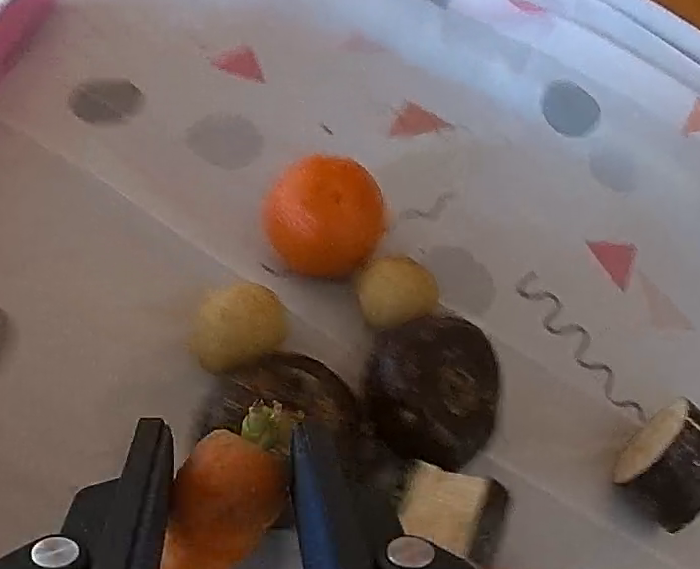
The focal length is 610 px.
Prompt: Is the distance from the camera to the carrot at 219,519 smaller than the distance from the camera to the tabletop at 592,195? (Y/N)
Response: Y

Prompt: How far is pixel 361,466 from me, looking through this camera?
Response: 15.3 centimetres

Prompt: Where along the depth axis is pixel 298,48, counting from the camera?
Response: 27.8 centimetres

Prompt: Between pixel 171,324 and pixel 124,126, what's closest to the camera?
Response: Pixel 171,324

Prompt: Work out how far pixel 459,17 is from the camera's viewpoint.
Response: 28.7 centimetres

